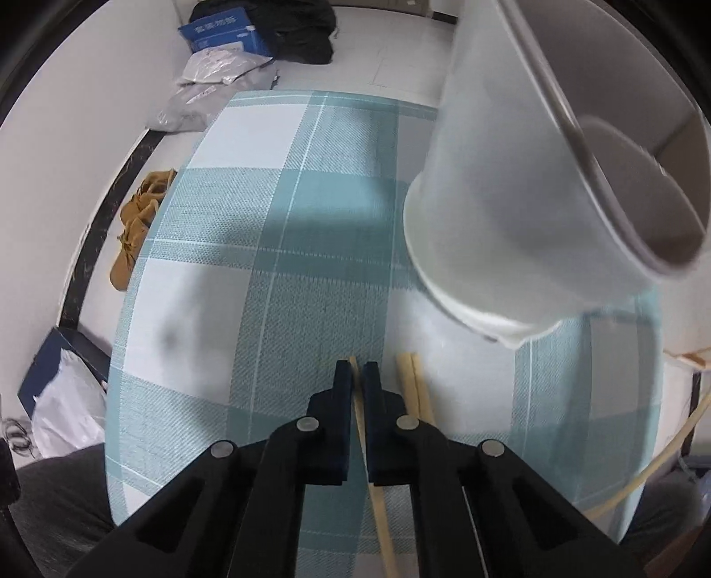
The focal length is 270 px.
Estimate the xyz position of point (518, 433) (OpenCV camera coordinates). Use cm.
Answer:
(9.0, 7.8, 11.6)

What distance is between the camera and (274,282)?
137 mm

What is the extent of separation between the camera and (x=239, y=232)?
145mm

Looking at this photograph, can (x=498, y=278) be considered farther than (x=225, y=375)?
No

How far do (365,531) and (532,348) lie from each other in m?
0.135

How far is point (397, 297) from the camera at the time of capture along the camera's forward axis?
138 mm

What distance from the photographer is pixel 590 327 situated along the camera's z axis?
0.137 meters

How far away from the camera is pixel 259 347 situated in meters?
0.126

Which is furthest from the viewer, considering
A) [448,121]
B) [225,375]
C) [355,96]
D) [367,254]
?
[355,96]

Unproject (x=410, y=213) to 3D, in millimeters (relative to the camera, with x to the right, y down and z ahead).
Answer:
(28, -38, 133)

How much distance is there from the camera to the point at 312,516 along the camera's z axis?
3.94 inches

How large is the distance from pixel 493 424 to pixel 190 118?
1022 millimetres

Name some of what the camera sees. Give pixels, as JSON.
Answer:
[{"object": "blue box", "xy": [221, 31]}]

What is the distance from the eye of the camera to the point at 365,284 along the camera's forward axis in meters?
0.139

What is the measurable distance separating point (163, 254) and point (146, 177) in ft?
2.200

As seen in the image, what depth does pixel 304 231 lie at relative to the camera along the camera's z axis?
0.147m

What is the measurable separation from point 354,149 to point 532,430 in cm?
20.6
